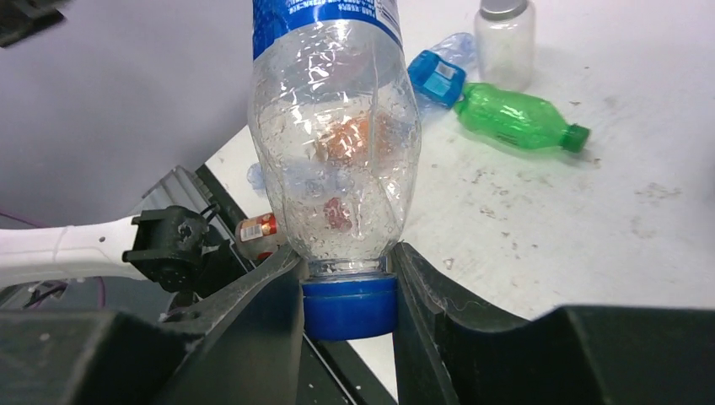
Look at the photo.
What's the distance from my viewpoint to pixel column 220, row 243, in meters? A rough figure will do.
That's 0.54 meters.

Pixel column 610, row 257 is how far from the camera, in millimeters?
Roughly 369 millimeters.

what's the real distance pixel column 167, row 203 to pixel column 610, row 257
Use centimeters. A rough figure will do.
Straight line: 67 centimeters.

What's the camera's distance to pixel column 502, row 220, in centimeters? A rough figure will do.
Depth: 43 centimeters.

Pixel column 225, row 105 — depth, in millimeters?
It's 698 millimeters away.

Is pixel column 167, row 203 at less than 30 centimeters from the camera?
no

